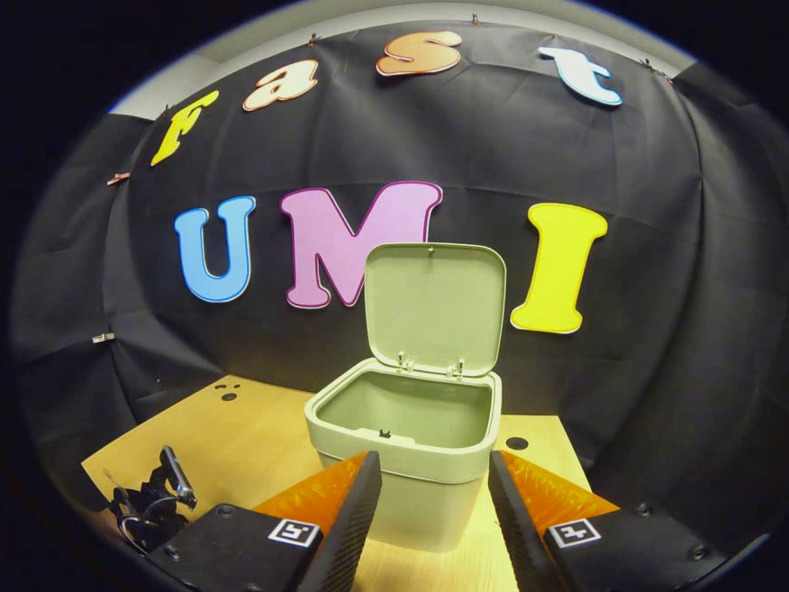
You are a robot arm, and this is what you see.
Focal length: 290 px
Could a parallel gripper set to 15 cm close around the lid?
no
Tell me the distance from the camera to the bin. Answer in cm. Leave out the unit.
23.0
Distance between the lid @ column 435, row 306 and the bin @ column 399, row 450 please
Answer in cm. Leave out the unit.
21.7
